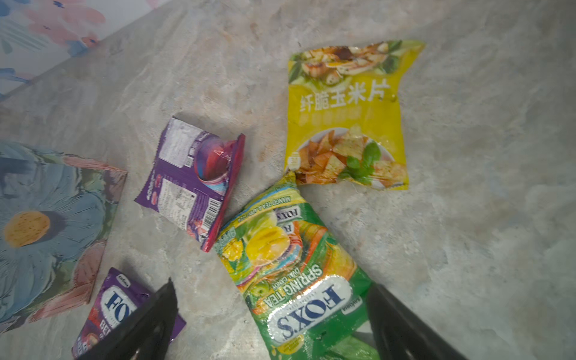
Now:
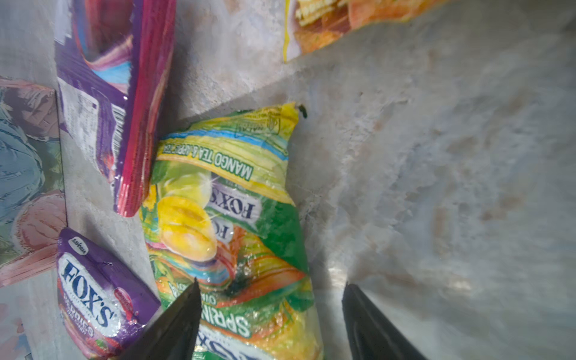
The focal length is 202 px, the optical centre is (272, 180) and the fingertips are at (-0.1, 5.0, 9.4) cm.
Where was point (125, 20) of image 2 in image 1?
[224, 167]
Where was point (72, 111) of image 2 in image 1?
[169, 196]
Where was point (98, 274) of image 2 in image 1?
[138, 302]
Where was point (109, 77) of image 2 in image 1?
[214, 188]
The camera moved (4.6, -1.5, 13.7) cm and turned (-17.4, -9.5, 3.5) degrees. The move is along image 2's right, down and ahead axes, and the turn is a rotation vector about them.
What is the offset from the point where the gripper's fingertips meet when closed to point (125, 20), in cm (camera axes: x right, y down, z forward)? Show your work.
Same point in image 1: (224, 167)
Lens distortion: small
With the camera's turn undone = (224, 167) rotated by (17.4, 9.5, -3.5) degrees = (254, 105)
Parallax in x = 254 - 125 = 129 px
Pixels from centre = 254 - 272 = -18 px
Depth = (focal length · move right - pixels from centre · move ahead) / parallax = (202 · 4.6 - (-18) · 13.7) / 129 = (929.2 - (-246.6)) / 129 = 1175.8 / 129 = 9.1 cm
Right of the camera ≈ -6.6 cm
Down from the camera ≈ -6.8 cm
Offset = (right, down, depth) - fingertips = (-6.6, -6.8, 9.1) - (-0.1, 5.0, 9.4) = (-6.5, -11.8, -0.3) cm
If I closed now, would that point be between the fingertips? no
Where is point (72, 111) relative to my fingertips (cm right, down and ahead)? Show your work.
Same point in image 1: (169, 196)
Lens distortion: small
With the camera's turn undone = (169, 196) rotated by (17.4, 9.5, -3.5) degrees = (206, 140)
Parallax in x = 206 - 72 = 134 px
Pixels from centre = 206 - 272 = -66 px
Depth = (focal length · move right - pixels from centre · move ahead) / parallax = (202 · 4.6 - (-66) · 13.7) / 134 = (929.2 - (-904.2)) / 134 = 1833.4 / 134 = 13.7 cm
Right of the camera ≈ -13.6 cm
Down from the camera ≈ -4.4 cm
Offset = (right, down, depth) - fingertips = (-13.6, -4.4, 13.7) - (-0.1, 5.0, 9.4) = (-13.5, -9.4, 4.3) cm
If I closed now, would that point be between the fingertips? no
